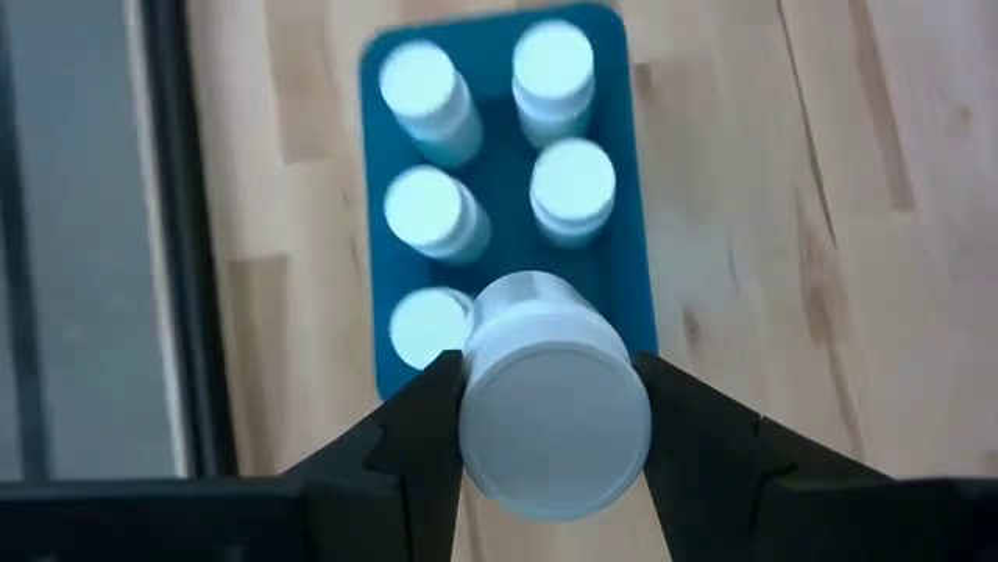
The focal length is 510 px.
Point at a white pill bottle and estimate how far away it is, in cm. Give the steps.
Pixel: (555, 408)
Edges: (465, 391), (649, 403)
Apparent size = √((649 − 465)² + (403 − 391)²) = 184 px
Physical size ≈ 3.3 cm
Depth = focal length × physical size ÷ apparent size = 510 × 3.3 ÷ 184 = 9.1 cm
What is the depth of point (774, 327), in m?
0.275
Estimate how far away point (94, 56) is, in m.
0.336
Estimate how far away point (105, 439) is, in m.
0.315
